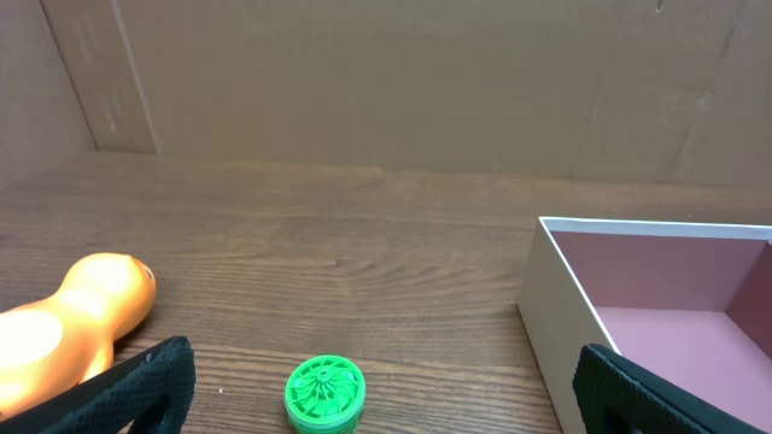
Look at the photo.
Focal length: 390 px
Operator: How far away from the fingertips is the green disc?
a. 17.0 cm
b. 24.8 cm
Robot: a. 17.0 cm
